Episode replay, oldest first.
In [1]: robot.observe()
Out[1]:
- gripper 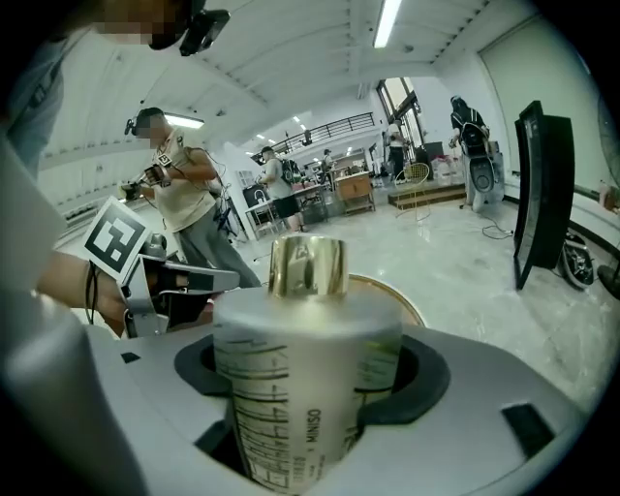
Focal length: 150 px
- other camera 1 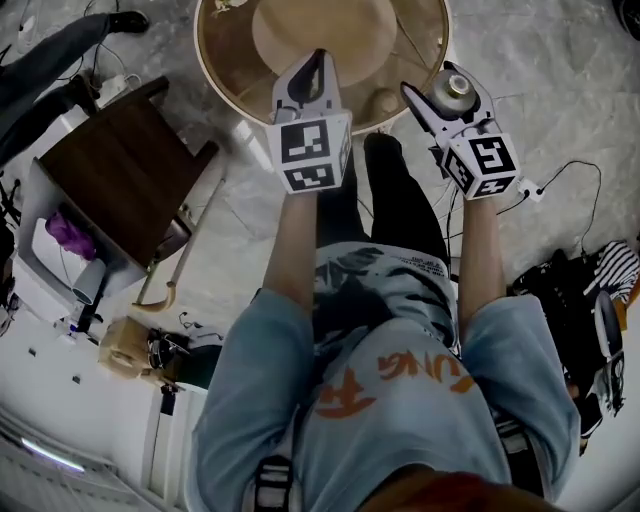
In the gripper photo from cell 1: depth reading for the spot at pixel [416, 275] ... 92 cm
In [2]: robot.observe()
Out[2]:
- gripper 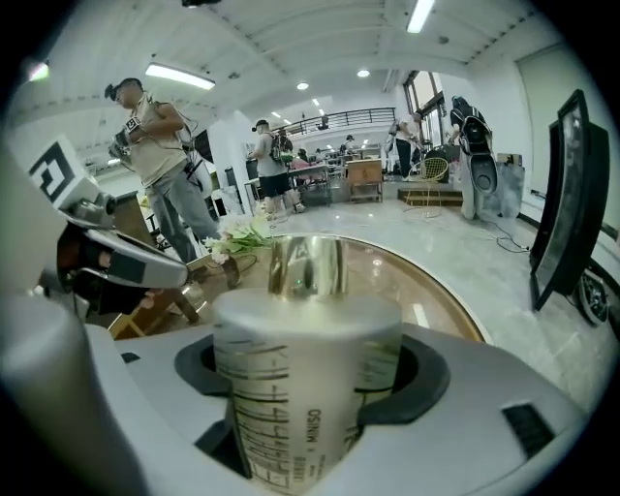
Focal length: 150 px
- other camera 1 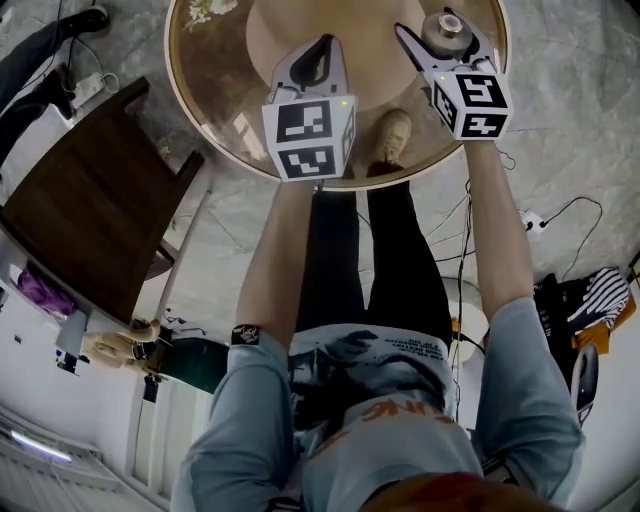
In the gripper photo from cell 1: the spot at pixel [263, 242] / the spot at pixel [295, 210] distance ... 116 cm
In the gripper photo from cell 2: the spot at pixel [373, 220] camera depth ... 166 cm
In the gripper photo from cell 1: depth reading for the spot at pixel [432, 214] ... 169 cm
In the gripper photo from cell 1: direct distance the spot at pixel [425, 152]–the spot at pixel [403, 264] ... 314 cm
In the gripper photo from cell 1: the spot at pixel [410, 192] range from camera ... 233 cm
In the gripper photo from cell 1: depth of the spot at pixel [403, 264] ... 107 cm
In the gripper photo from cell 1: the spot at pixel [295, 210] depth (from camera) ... 240 cm
